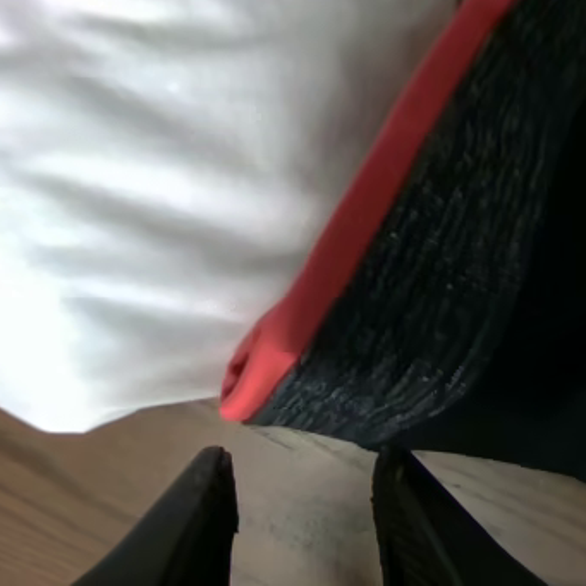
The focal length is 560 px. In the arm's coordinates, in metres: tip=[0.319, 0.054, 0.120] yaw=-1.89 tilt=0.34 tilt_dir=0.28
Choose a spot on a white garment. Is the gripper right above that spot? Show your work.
White garment: pixel (146, 172)
Going straight down, the gripper lands at: (364, 305)
Gap right in the image: about -0.051 m
Gap up in the image: about 0.050 m
Image right, in the arm's axes = (cos(yaw), sin(yaw)) = (cos(-1.89), sin(-1.89)) = (-0.314, -0.949)
Image up, in the arm's axes = (-sin(yaw), cos(yaw)) = (0.949, -0.314)
Move = gap right * image right + gap up * image up = -0.051 * (-0.314, -0.949) + 0.050 * (0.949, -0.314) = (0.063, 0.033) m
Goal = tip + move = (0.319, 0.054) + (0.063, 0.033) = (0.382, 0.087) m
Length of the move = sqrt(0.063^2 + 0.033^2) = 0.071 m
Lined up (within 0.02 m)? 0.071 >= 0.02, so no
